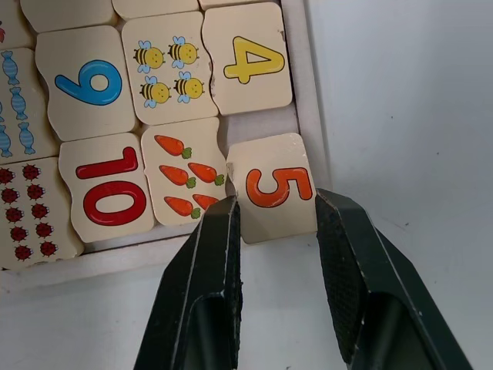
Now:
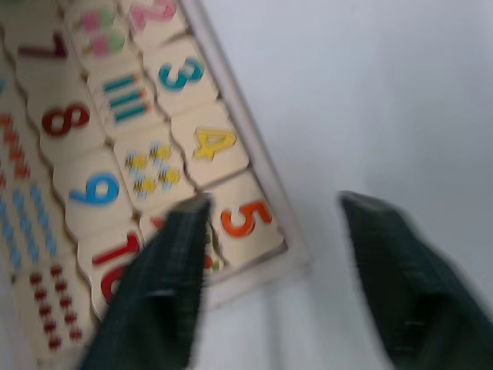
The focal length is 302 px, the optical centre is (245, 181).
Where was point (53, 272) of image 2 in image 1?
[27, 173]
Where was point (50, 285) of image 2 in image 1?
[22, 188]
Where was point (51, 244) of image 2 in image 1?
[27, 139]
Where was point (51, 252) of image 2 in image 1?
[25, 148]
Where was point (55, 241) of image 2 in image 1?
[32, 136]
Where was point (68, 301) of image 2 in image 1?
[42, 211]
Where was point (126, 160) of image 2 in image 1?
[137, 52]
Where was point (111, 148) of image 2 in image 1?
[118, 29]
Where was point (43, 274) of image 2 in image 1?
[14, 172]
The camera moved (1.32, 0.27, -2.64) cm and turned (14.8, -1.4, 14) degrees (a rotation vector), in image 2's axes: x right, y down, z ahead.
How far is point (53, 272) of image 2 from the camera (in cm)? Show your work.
Same point in image 1: (27, 173)
Lens distortion: small
Without the rotation = (27, 173) rotated by (-14.8, 1.4, -14) degrees = (42, 306)
Parallax in y = 306 - 272 = 34 px
Pixels from centre = 306 - 181 = 125 px
Depth = (focal length * move down - pixels from centre * move ahead) / parallax = (302 * 0.27 - 125 * (-2.64)) / 34 = (81.54 - (-330)) / 34 = 411.54 / 34 = 12.1 cm
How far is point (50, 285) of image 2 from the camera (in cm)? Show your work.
Same point in image 1: (22, 188)
Lens distortion: small
Without the rotation = (22, 188) rotated by (-14.8, 1.4, -14) degrees = (38, 323)
Parallax in y = 323 - 285 = 38 px
Pixels from centre = 323 - 181 = 142 px
Depth = (focal length * move down - pixels from centre * move ahead) / parallax = (302 * 0.27 - 142 * (-2.64)) / 38 = (81.54 - (-374.88)) / 38 = 456.42 / 38 = 12.0 cm
